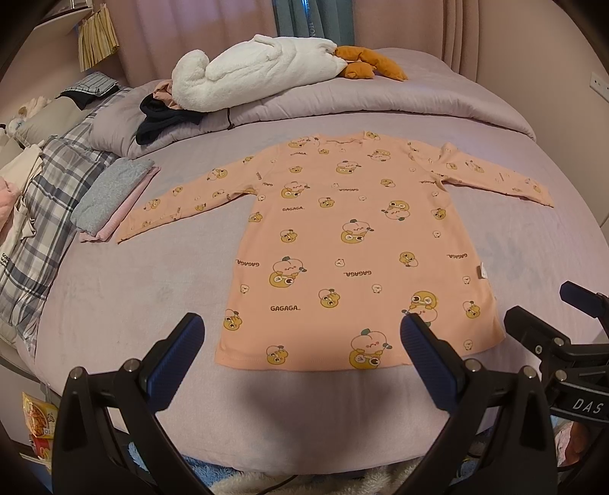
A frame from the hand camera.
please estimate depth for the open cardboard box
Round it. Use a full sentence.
The camera can't see the open cardboard box from here.
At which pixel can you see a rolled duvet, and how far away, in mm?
(381, 103), 533 mm
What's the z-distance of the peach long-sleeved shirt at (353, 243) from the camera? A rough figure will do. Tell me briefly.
It's roughly 314 mm from the lens.
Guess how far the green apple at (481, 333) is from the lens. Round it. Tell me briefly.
This photo doesn't show any green apple.
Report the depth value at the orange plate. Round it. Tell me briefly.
I can't spot any orange plate.
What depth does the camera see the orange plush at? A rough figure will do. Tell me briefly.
Around 607 mm.
